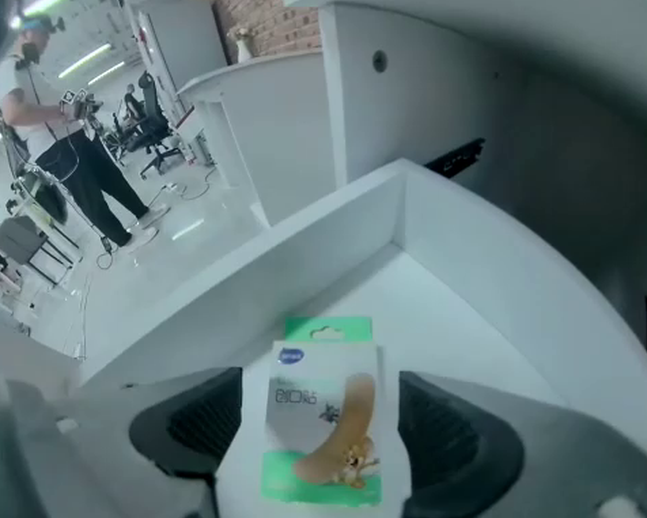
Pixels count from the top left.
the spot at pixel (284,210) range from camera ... 34.2 inches
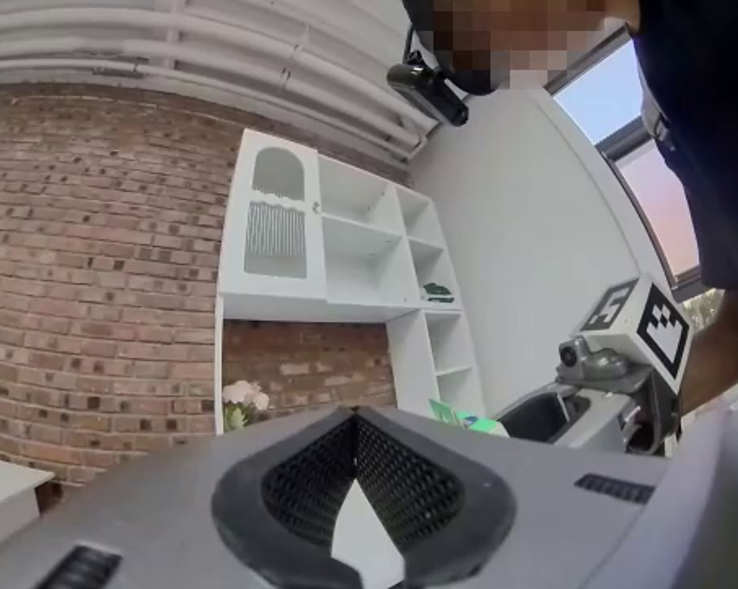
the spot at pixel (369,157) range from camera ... 71.1 inches
